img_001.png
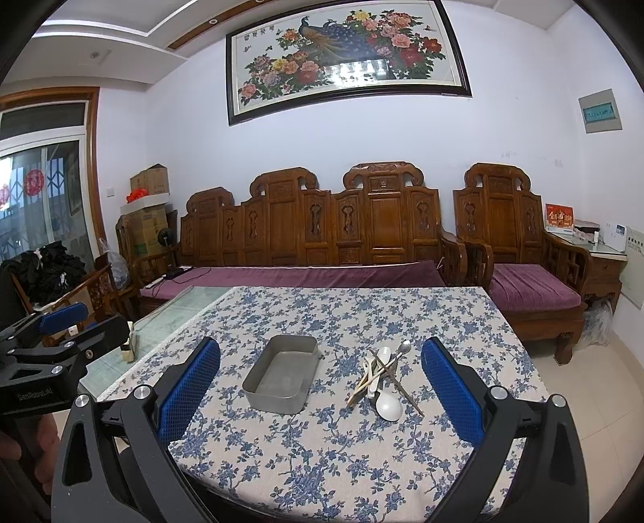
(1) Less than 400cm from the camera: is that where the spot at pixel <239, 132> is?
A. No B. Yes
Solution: B
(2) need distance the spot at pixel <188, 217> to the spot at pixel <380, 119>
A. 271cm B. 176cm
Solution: B
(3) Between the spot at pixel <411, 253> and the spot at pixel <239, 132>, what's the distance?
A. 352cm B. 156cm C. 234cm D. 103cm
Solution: B
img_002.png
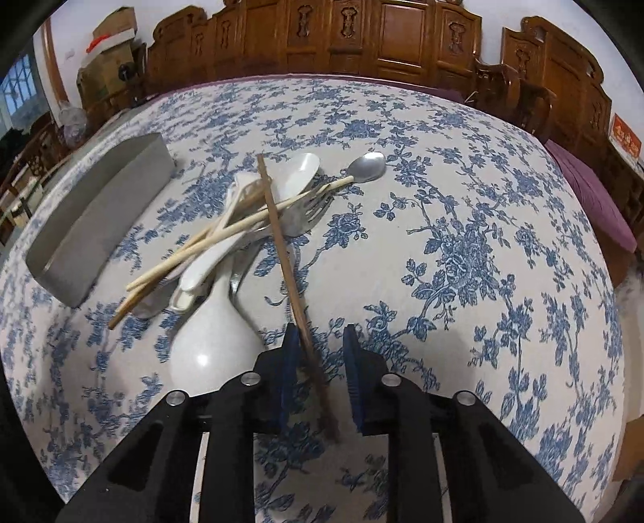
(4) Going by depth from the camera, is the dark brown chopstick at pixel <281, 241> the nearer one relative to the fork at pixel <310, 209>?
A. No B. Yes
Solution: B
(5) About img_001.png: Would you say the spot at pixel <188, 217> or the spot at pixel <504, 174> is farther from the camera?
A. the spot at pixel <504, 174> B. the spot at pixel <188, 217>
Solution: B
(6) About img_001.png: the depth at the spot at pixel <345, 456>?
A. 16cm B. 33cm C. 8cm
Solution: B
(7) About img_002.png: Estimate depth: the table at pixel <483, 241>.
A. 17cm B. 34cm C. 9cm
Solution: A
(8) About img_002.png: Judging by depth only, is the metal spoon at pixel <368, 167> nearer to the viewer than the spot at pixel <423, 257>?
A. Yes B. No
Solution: B
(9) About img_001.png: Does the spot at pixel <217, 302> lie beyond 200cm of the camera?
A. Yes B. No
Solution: B
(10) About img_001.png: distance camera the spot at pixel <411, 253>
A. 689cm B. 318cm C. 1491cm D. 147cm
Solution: D
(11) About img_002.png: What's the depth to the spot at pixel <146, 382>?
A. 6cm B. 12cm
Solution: B
